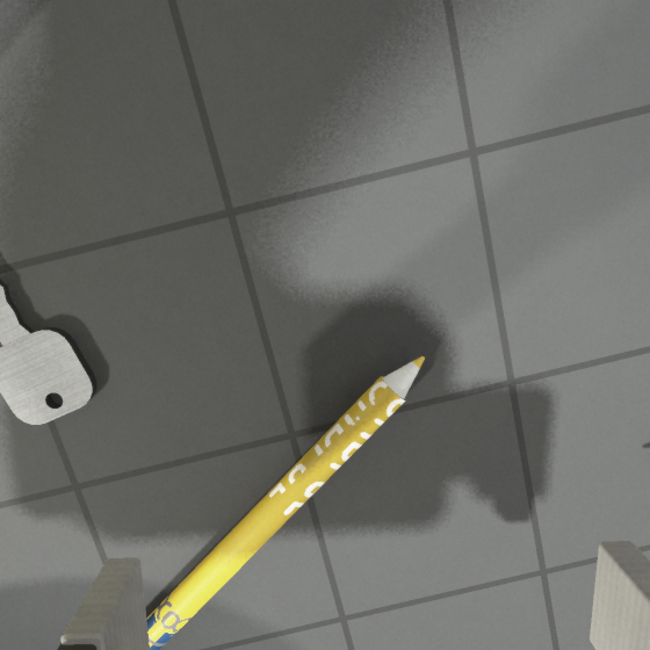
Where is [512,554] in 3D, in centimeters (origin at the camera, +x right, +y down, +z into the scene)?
(5.0, 6.1, 14.2)

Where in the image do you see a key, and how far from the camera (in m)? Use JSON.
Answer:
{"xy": [40, 368], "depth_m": 0.123}

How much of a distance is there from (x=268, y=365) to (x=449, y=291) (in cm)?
4.6

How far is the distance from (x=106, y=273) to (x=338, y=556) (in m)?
0.092

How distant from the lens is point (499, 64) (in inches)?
4.51

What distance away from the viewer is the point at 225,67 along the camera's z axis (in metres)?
0.113

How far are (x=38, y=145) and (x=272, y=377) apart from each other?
72 mm

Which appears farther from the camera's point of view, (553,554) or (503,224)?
(553,554)

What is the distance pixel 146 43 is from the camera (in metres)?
0.111

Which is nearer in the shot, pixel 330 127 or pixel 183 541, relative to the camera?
pixel 330 127

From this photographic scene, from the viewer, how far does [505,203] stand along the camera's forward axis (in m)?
0.121

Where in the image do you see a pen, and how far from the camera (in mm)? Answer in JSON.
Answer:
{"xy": [281, 503], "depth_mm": 128}

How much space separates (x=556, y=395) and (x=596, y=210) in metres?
0.045

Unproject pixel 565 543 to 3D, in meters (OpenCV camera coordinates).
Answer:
(0.064, 0.058, 0.142)

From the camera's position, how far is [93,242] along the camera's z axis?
12.0 cm

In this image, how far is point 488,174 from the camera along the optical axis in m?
0.120

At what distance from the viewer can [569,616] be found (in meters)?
0.148

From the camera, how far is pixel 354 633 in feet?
0.480

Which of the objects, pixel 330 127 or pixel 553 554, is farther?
pixel 553 554
